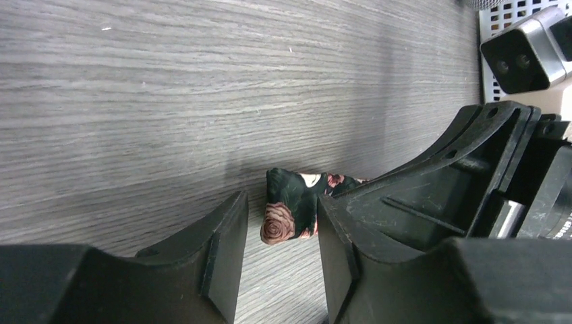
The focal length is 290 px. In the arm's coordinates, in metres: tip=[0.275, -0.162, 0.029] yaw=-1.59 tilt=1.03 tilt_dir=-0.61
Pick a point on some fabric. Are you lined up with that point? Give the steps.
Fabric: at (295, 188)
Where the gripper would land, going straight down: (276, 197)
Error right in the image ≈ 0.014 m
Error up in the image ≈ 0.002 m
Image right, in the arm's axes = (cos(yaw), sin(yaw)) = (cos(-1.59), sin(-1.59)) = (-0.019, -1.000)
Image up, in the arm's axes = (-sin(yaw), cos(yaw)) = (1.000, -0.019)
Move = error right × image right + error up × image up = 0.014 × (-0.019, -1.000) + 0.002 × (1.000, -0.019) = (0.002, -0.014) m
Goal = tip + move = (0.275, -0.162) + (0.002, -0.014) = (0.277, -0.176) m
Length of the move = √(0.002² + (-0.014)²) = 0.014 m
Lined up (within 0.02 m)? 0.014 < 0.02, so yes
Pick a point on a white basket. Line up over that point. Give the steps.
White basket: at (497, 18)
Where the gripper would land, going straight down: (276, 197)
Error right in the image ≈ 0.331 m
Error up in the image ≈ 0.173 m
Image right, in the arm's axes = (cos(yaw), sin(yaw)) = (cos(-1.59), sin(-1.59)) = (-0.019, -1.000)
Image up, in the arm's axes = (-sin(yaw), cos(yaw)) = (1.000, -0.019)
Move = error right × image right + error up × image up = 0.331 × (-0.019, -1.000) + 0.173 × (1.000, -0.019) = (0.167, -0.334) m
Goal = tip + move = (0.275, -0.162) + (0.167, -0.334) = (0.442, -0.496) m
Length of the move = √(0.167² + (-0.334)²) = 0.373 m
Lined up to begin with (within 0.02 m)? 0.373 ≥ 0.02, so no
